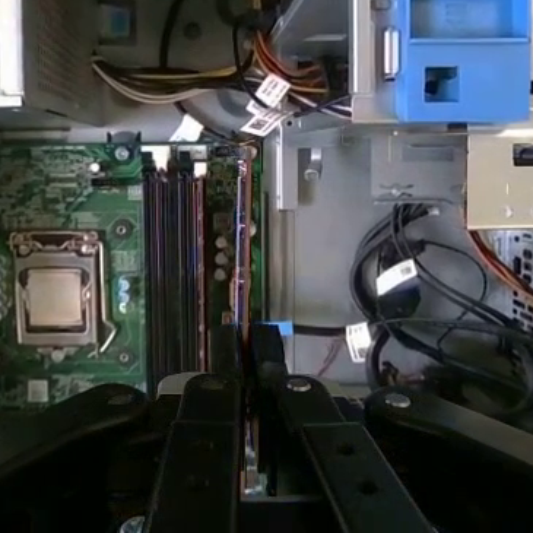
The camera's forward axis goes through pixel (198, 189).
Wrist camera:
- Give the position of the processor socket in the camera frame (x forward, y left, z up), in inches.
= 12.9, 3.1, -2.3
